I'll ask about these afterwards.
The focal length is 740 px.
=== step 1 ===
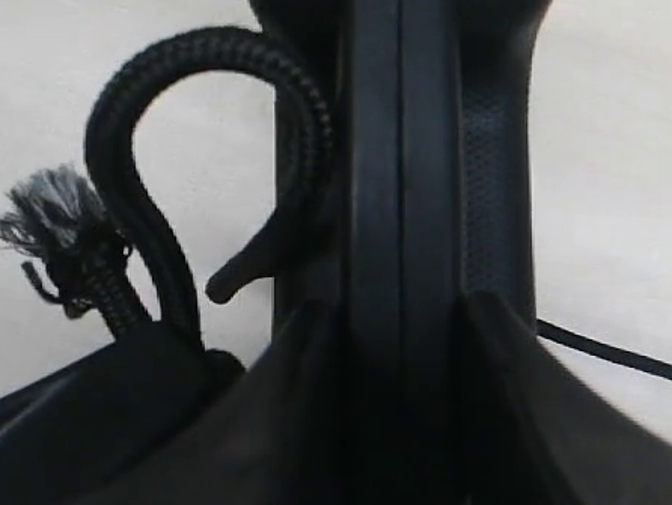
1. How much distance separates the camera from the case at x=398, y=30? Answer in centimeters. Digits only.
11.5
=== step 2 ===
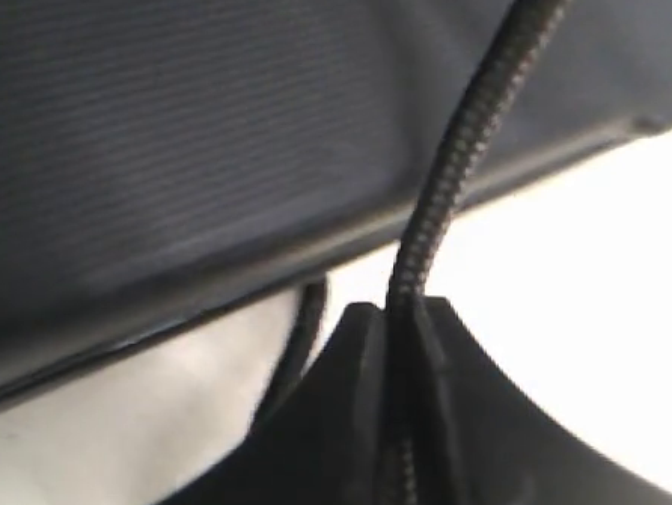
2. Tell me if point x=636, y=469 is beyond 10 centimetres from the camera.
yep
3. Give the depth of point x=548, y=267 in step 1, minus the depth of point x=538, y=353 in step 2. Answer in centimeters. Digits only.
12.8
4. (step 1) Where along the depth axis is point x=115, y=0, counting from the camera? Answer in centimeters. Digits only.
32.8
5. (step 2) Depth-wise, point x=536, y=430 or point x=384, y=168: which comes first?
point x=536, y=430
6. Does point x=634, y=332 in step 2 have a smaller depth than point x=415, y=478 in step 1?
nope
